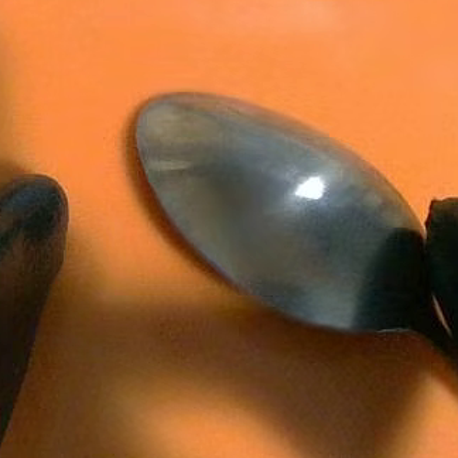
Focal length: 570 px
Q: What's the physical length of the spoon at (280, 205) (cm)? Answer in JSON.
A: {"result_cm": 5.9}
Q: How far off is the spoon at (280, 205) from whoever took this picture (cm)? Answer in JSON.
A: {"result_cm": 10.2}
